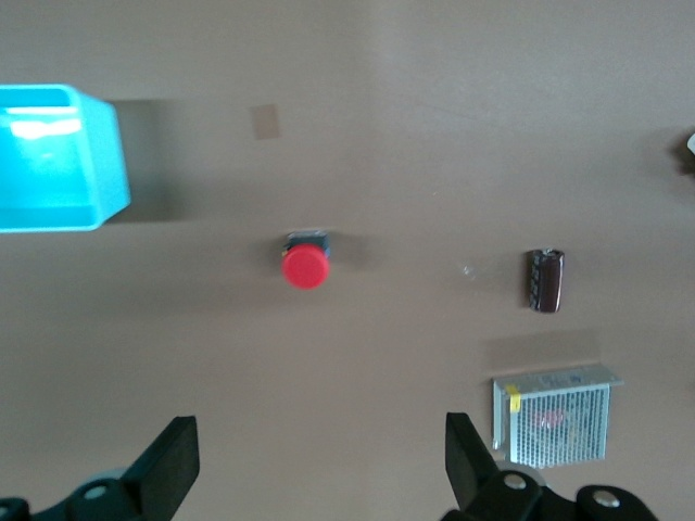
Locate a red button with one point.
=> <305, 264>
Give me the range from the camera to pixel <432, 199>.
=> 41.3 cm
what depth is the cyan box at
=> 36.4 cm
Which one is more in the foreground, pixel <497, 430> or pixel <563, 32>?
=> pixel <563, 32>
